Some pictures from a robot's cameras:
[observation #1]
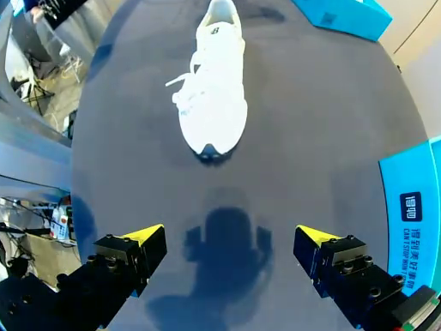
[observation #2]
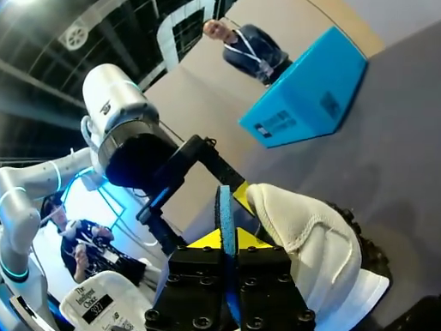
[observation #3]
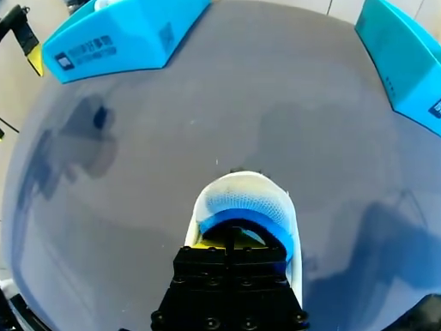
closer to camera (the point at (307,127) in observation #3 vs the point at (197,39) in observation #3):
the point at (307,127) in observation #3
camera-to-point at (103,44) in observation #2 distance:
304 centimetres
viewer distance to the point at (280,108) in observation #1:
30 centimetres
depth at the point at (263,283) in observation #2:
6 centimetres
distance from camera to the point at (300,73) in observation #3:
23 centimetres
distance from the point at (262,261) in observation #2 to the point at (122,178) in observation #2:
15 centimetres
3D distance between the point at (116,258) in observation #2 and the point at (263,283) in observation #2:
140 centimetres
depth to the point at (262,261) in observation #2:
7 centimetres
